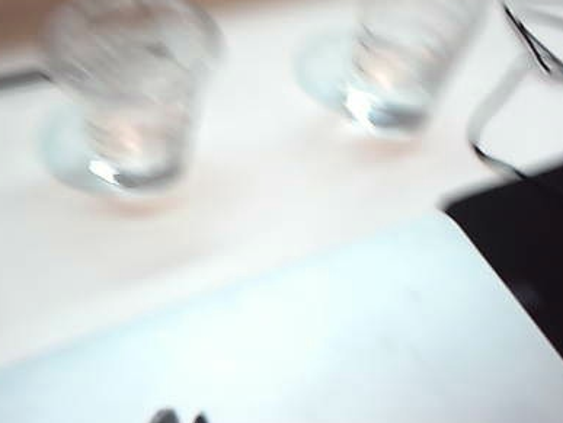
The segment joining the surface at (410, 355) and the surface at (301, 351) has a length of 57 mm.
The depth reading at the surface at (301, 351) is 344 mm.
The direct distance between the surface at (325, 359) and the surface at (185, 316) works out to 76 mm.
